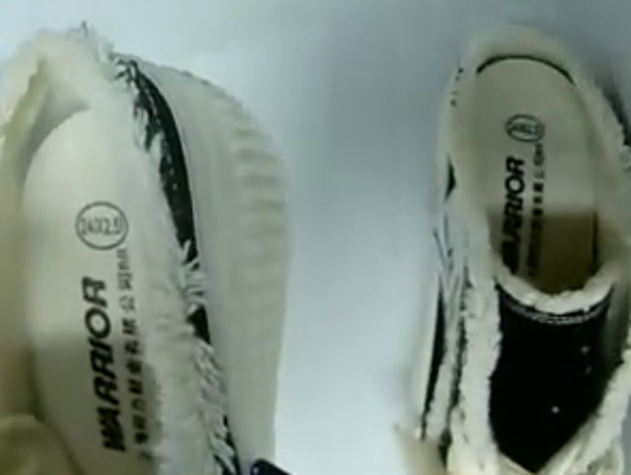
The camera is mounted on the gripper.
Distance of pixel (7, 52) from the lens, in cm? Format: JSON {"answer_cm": 18.6}
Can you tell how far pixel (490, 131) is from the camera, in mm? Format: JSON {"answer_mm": 188}
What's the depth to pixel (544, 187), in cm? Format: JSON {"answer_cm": 18.2}
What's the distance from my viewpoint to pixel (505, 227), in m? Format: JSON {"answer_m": 0.191}
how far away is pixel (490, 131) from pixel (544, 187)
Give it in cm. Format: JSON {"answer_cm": 3.3}
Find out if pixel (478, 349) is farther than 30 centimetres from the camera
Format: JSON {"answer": false}
